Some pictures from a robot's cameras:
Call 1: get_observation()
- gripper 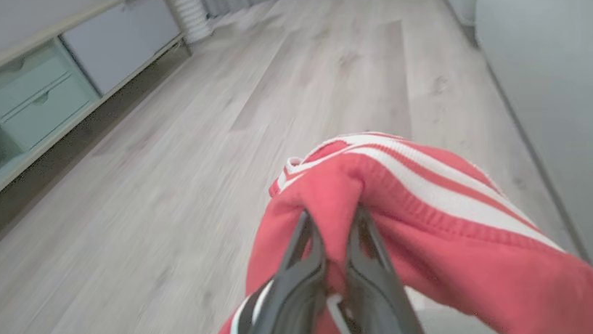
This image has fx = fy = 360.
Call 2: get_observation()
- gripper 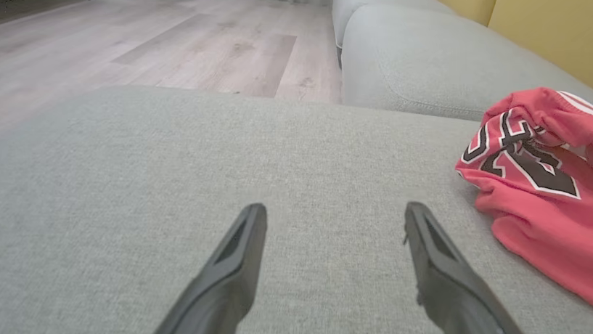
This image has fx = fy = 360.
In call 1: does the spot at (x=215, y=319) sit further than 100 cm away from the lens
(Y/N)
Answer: N.
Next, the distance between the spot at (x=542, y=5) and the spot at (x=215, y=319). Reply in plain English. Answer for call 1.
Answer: The straight-line distance between the spot at (x=542, y=5) and the spot at (x=215, y=319) is 99.5 cm.
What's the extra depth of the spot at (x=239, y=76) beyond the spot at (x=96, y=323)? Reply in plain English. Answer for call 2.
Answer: Along the optical axis, the spot at (x=239, y=76) is offset behind the spot at (x=96, y=323) by 141.5 cm.
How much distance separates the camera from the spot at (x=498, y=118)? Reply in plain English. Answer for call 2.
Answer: The distance from the camera to the spot at (x=498, y=118) is 27.7 cm.
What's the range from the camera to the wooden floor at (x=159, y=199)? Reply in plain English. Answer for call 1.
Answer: The wooden floor at (x=159, y=199) sits 124.9 cm from the camera.
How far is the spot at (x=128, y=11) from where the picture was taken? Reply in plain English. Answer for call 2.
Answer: The camera sees the spot at (x=128, y=11) at a depth of 241.3 cm.
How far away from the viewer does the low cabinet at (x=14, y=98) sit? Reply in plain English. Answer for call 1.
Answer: The z-distance from the camera to the low cabinet at (x=14, y=98) is 147.3 cm.
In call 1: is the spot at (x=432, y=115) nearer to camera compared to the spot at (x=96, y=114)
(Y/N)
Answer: Y.
